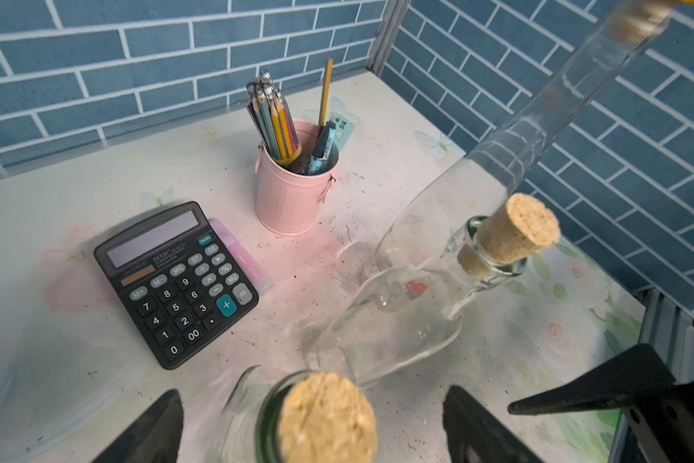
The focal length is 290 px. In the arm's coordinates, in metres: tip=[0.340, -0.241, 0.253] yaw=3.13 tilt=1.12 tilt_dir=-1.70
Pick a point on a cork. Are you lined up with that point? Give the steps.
Cork: pixel (328, 416)
Going straight down, the gripper lands at: (313, 391)
Gap right in the image ≈ -0.004 m
Gap up in the image ≈ -0.009 m
Image right, in the arm's axes = (cos(yaw), sin(yaw)) = (cos(3.13), sin(3.13)) = (-1.000, 0.012)
Image up, in the arm's axes = (-sin(yaw), cos(yaw)) = (-0.012, -1.000)
Move = gap right × image right + gap up × image up = -0.004 × (-1.000, 0.012) + (-0.009) × (-0.012, -1.000) = (0.004, 0.009) m
Target = tip + move = (0.340, -0.241) + (0.004, 0.009) = (0.344, -0.232) m
Distance to move = √(0.004² + 0.009²) = 0.010 m
Lined up (within 0.02 m)? 0.010 < 0.02, so yes
